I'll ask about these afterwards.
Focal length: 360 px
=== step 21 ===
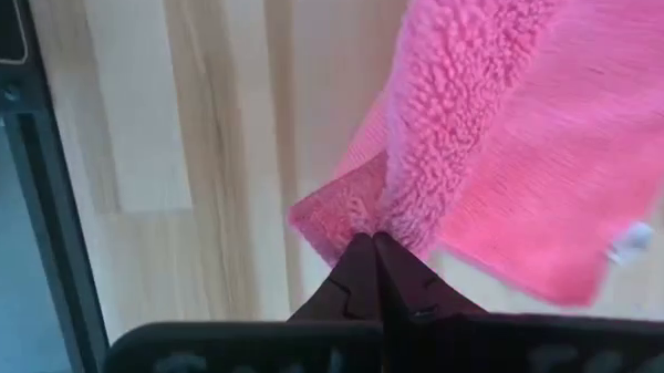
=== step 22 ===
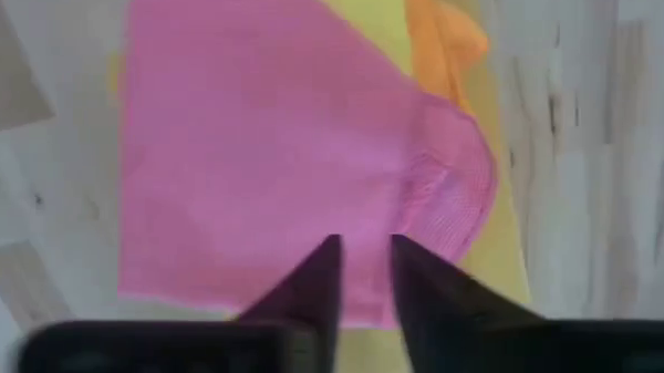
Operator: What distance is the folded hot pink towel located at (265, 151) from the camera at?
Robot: ~144 millimetres
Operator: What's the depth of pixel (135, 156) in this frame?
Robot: ~150 millimetres
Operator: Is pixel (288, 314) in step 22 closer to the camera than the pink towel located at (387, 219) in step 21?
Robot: yep
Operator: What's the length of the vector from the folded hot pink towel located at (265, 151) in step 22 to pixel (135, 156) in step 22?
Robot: ~56 millimetres
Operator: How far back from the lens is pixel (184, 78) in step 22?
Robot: ~137 millimetres
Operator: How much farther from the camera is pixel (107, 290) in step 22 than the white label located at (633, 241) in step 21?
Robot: 61 millimetres
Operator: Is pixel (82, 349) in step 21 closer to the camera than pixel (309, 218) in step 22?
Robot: nope
